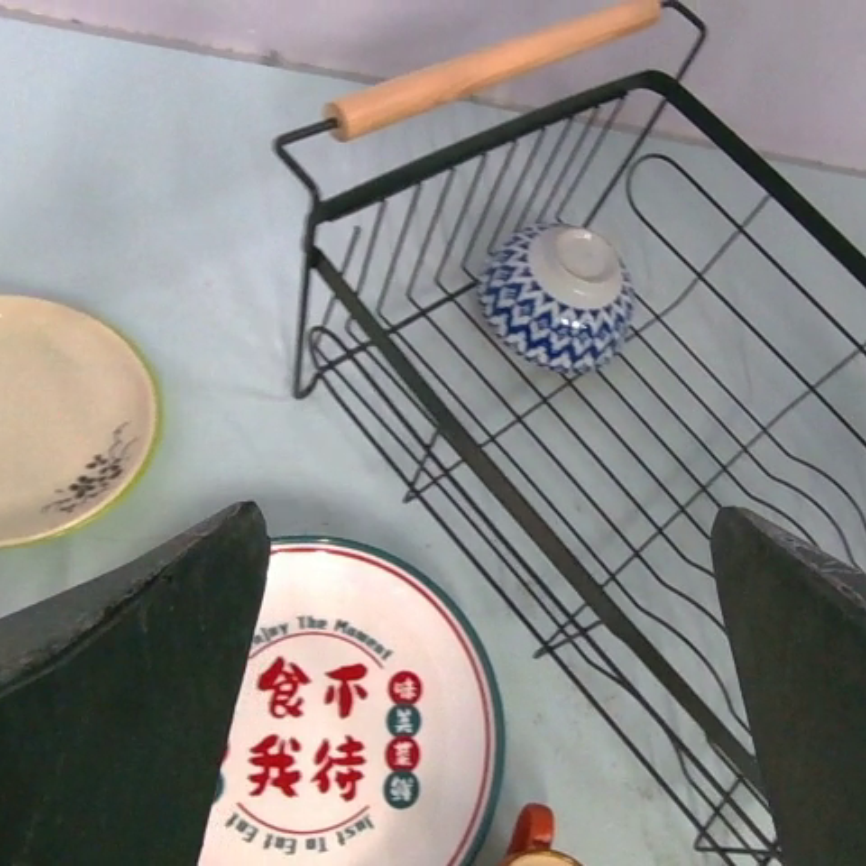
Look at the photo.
Tell me the width of the blue patterned bowl in the real world.
a: 10.4cm
b: 6.4cm
c: 3.9cm
d: 17.0cm
a
How far is the blue patterned bowl from where the picture was taken?
a: 28.1cm
b: 51.1cm
b
I want to know how far the dish rack is from the camera.
a: 116.4cm
b: 405.6cm
c: 62.3cm
d: 217.3cm
c
